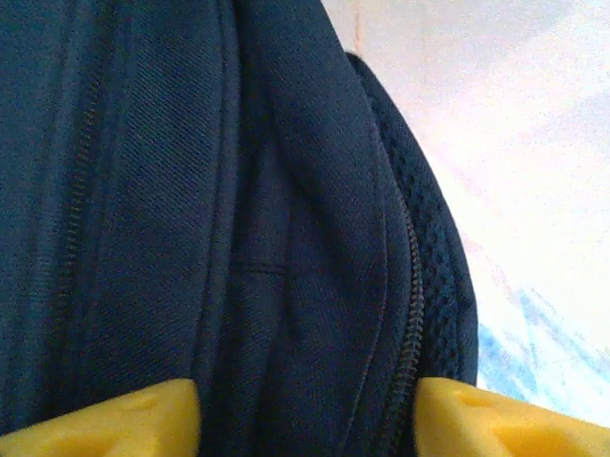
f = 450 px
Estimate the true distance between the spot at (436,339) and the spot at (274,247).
45 mm
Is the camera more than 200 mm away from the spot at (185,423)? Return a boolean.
False
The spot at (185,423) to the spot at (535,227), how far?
198 mm
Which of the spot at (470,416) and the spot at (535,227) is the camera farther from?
The spot at (535,227)
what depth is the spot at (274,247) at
115 mm
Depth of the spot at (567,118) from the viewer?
249 mm
